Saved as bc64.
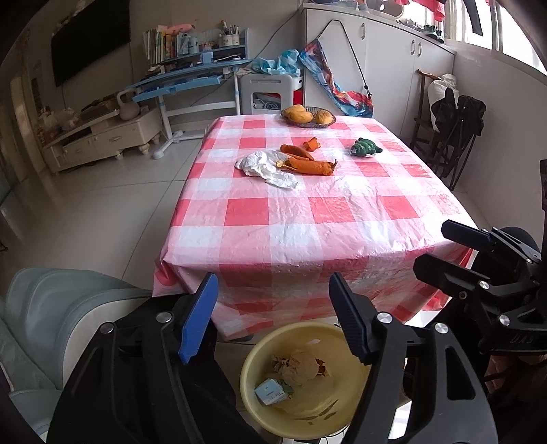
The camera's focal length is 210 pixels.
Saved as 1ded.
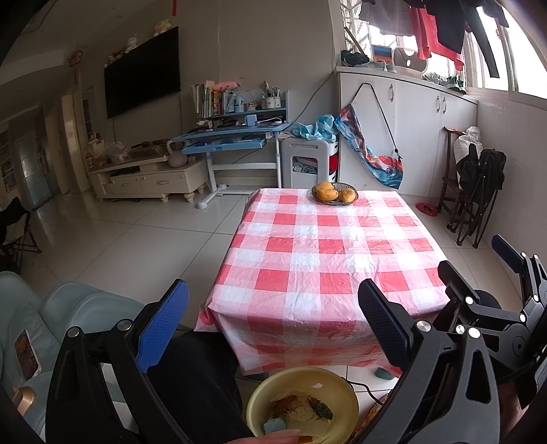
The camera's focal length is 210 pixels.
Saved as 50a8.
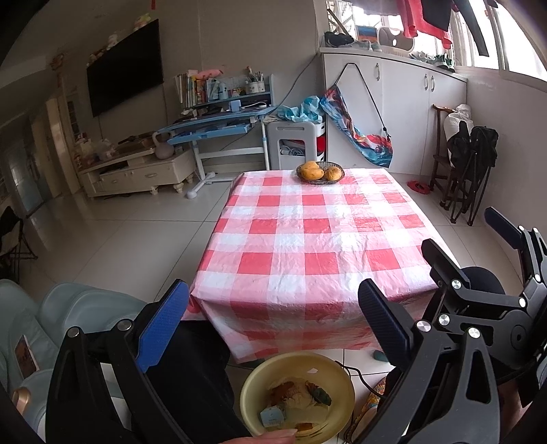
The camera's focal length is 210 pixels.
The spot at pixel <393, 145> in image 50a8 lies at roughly 1316 millimetres from the camera.
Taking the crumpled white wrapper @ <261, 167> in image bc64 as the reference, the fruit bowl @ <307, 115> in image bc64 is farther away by 155 millimetres.
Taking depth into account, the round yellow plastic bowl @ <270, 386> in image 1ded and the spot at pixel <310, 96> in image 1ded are 1740 millimetres apart.
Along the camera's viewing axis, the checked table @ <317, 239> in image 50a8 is 408 millimetres out.
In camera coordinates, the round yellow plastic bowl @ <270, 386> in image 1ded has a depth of 359 millimetres.
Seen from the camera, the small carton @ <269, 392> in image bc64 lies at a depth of 306 millimetres.
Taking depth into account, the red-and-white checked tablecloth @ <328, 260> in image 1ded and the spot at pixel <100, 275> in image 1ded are 1342 millimetres apart.
